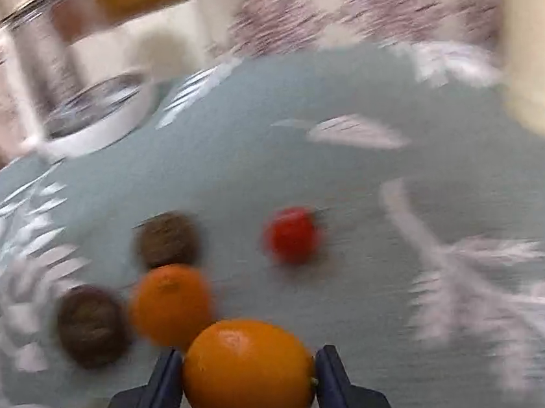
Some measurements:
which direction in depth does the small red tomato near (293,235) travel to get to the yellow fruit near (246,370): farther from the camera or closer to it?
closer
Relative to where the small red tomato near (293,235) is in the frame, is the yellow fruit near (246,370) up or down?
down
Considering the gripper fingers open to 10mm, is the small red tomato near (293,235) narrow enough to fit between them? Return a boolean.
false
